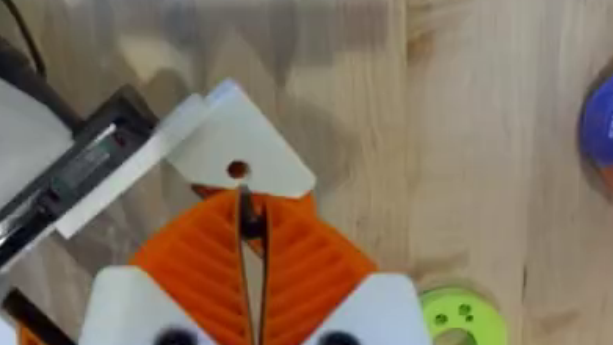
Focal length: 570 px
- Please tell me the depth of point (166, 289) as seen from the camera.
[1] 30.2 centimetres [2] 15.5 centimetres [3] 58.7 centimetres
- [2] 15.5 centimetres
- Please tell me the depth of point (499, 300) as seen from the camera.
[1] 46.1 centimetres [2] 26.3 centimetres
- [1] 46.1 centimetres
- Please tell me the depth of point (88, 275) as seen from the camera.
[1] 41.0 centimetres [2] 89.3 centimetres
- [1] 41.0 centimetres
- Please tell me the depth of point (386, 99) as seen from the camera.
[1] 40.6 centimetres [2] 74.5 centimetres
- [1] 40.6 centimetres
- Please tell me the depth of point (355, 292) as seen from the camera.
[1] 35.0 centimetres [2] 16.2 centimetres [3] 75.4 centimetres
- [2] 16.2 centimetres
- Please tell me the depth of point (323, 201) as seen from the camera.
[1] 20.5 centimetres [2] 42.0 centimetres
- [2] 42.0 centimetres
